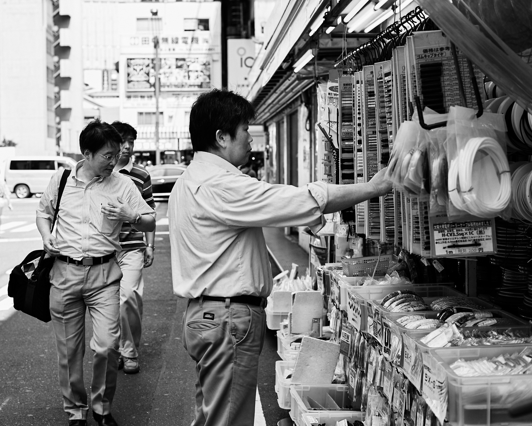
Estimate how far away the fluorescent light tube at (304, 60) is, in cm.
565.6
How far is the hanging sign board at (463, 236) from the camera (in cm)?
211.1
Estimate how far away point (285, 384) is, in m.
4.02
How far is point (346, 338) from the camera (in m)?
3.66
